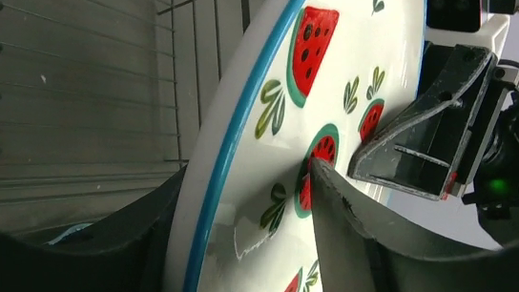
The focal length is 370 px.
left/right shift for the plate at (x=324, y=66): Right by 2.5 cm.
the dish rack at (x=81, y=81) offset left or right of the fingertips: Left by 16.3 cm.
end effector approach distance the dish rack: 16.5 cm.
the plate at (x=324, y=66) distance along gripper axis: 2.3 cm.
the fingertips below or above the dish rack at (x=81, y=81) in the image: Below.
